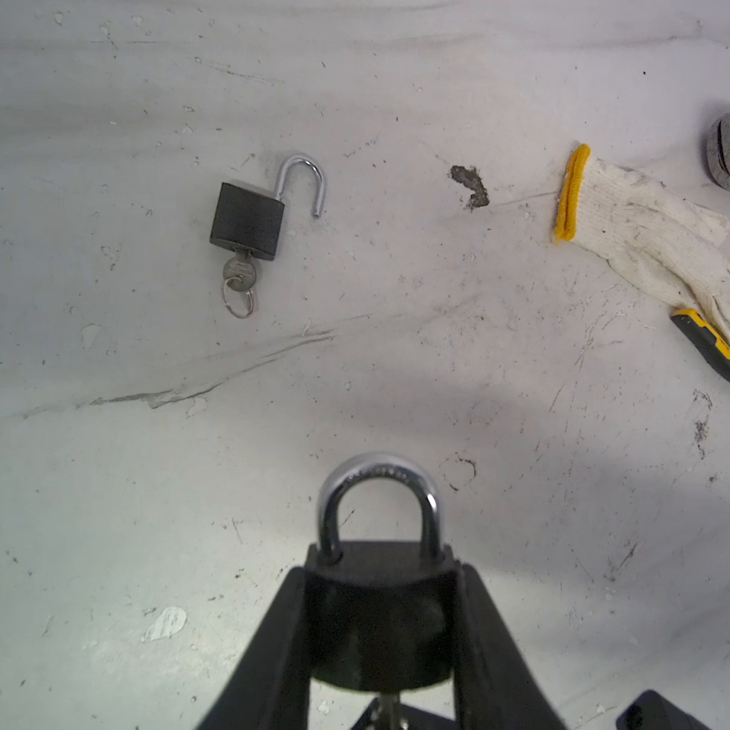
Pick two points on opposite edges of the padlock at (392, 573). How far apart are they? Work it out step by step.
Actual size: about 3.1 cm
Edge pixels: (304, 569), (457, 577)
Apparent size = sqrt((457 - 304)^2 + (577 - 569)^2) = 153 px
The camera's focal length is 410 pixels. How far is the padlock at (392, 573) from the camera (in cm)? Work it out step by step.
Depth = focal length * actual size / apparent size = 410 * 3.1 / 153 = 8.3 cm
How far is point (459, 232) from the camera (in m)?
0.259
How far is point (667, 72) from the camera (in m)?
0.337
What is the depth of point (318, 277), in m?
0.227
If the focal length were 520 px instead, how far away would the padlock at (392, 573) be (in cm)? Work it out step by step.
Depth = focal length * actual size / apparent size = 520 * 3.1 / 153 = 10.5 cm
